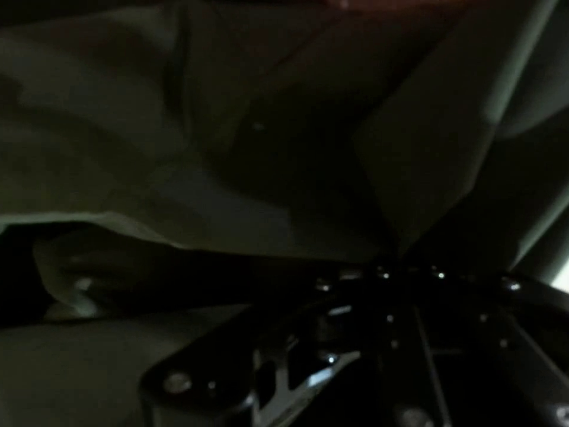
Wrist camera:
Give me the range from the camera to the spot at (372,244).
6.2 inches

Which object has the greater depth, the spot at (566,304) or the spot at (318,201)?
The spot at (318,201)

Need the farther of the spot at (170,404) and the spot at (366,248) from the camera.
The spot at (366,248)

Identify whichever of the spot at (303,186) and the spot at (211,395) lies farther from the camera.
The spot at (303,186)

